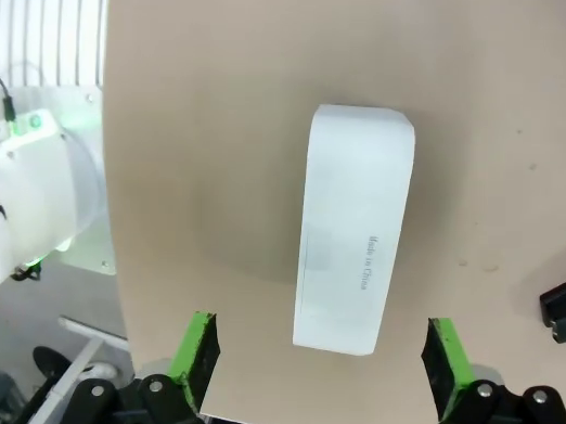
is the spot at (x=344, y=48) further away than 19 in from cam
no

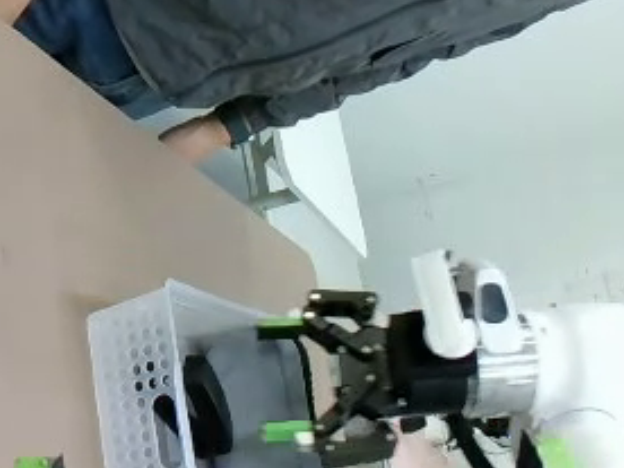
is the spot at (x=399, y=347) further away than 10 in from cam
yes

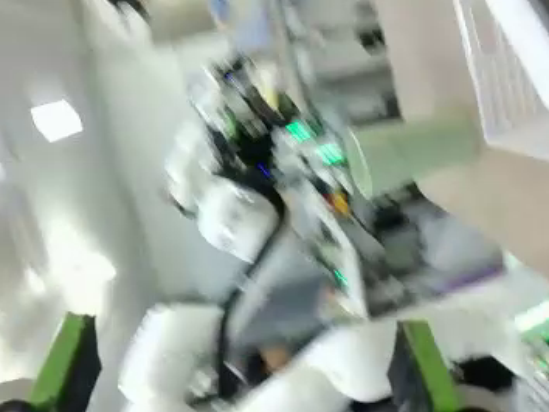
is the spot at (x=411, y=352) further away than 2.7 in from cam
yes

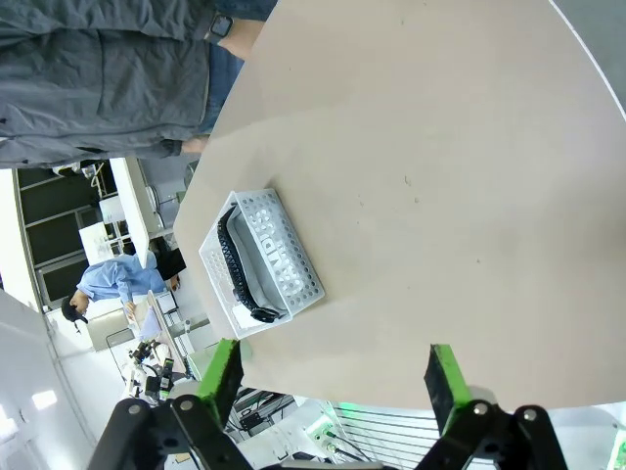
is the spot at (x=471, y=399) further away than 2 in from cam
yes

